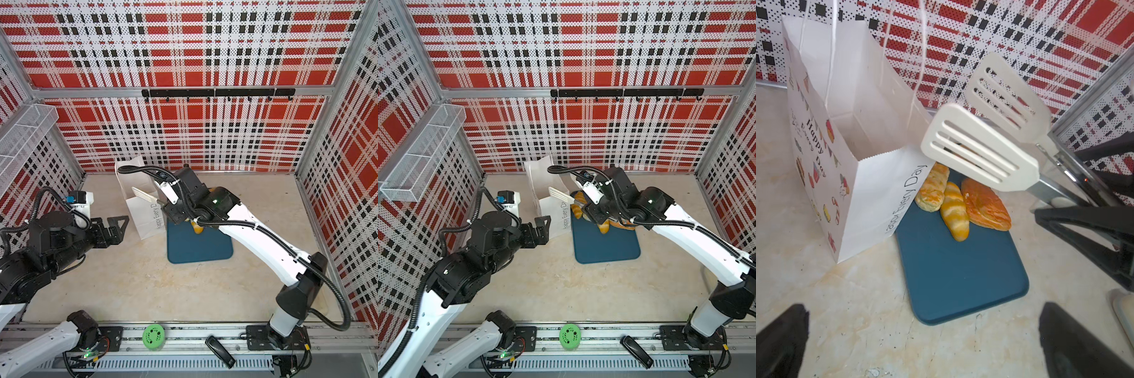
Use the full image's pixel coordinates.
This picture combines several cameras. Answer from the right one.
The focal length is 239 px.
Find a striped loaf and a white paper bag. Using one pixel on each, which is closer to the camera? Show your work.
Striped loaf: at (954, 210), depth ≈ 50.4 cm
White paper bag: at (873, 178), depth ≈ 24.7 cm
Compare the depths: 24.7 < 50.4
Closer: white paper bag
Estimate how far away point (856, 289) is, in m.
0.403
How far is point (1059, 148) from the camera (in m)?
0.213
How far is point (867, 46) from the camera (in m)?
0.343
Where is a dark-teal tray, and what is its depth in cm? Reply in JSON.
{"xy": [961, 276], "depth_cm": 47.2}
